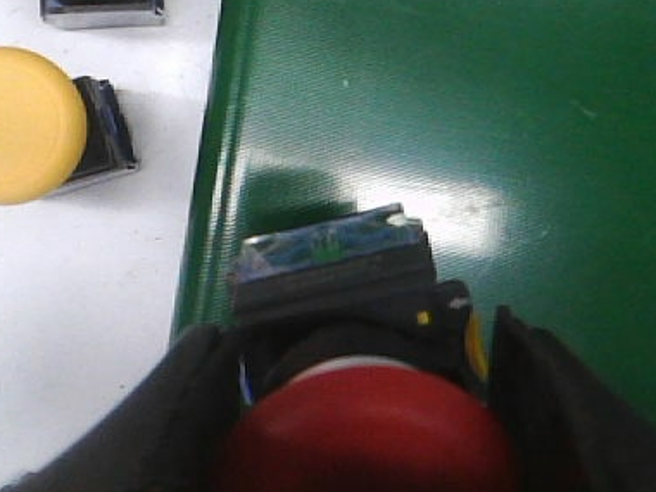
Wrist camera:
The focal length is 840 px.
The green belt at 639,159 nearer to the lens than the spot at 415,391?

no

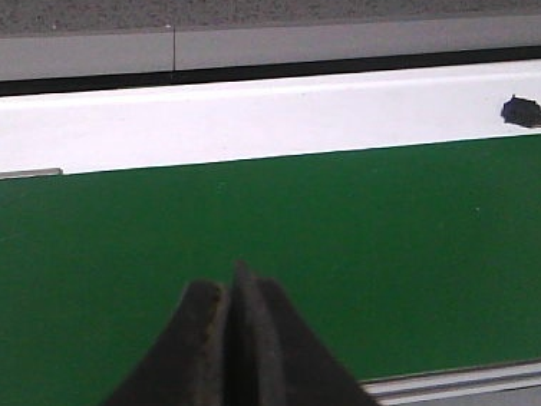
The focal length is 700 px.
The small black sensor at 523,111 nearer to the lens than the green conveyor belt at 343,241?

no

